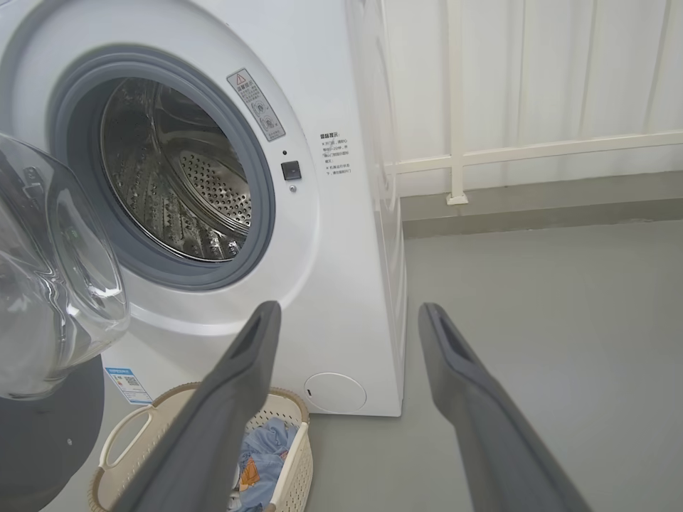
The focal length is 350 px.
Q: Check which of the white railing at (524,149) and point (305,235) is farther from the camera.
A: white railing at (524,149)
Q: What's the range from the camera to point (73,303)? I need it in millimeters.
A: 322
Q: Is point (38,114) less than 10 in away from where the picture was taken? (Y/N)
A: N
